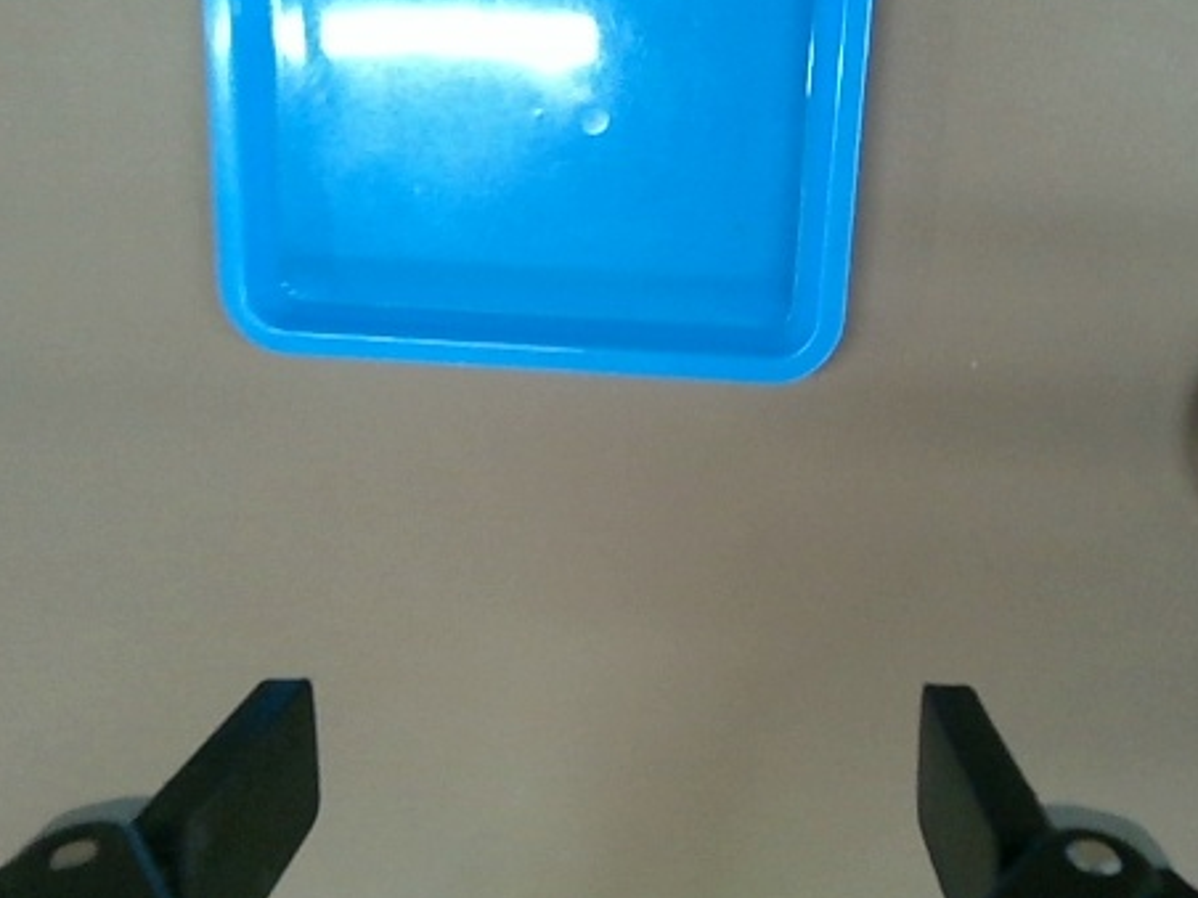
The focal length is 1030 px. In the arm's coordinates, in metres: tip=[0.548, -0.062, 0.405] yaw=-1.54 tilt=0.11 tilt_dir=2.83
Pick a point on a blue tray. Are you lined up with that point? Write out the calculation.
Blue tray: pixel (534, 83)
Where the gripper would land: (691, 322)
Error right in the image ≈ -0.081 m
Error up in the image ≈ 0.129 m
Image right, in the arm's axes = (cos(yaw), sin(yaw)) = (cos(-1.54), sin(-1.54)) = (0.031, -1.000)
Image up, in the arm's axes = (-sin(yaw), cos(yaw)) = (1.000, 0.031)
Move = error right * image right + error up * image up = -0.081 * (0.031, -1.000) + 0.129 * (1.000, 0.031) = (0.126, 0.085) m
Goal = tip + move = (0.548, -0.062) + (0.126, 0.085) = (0.674, 0.023) m
Length of the move = sqrt(0.126^2 + 0.085^2) = 0.152 m
Lined up (within 0.02 m)? 0.152 >= 0.02, so no
